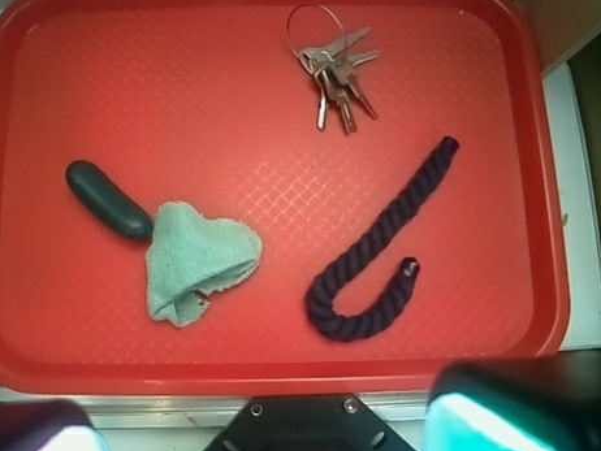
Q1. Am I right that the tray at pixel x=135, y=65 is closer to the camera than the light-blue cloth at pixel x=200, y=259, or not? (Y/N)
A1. N.

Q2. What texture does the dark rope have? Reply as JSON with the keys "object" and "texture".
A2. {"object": "dark rope", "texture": "twisted"}

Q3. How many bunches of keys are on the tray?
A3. One

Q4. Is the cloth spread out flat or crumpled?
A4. Crumpled

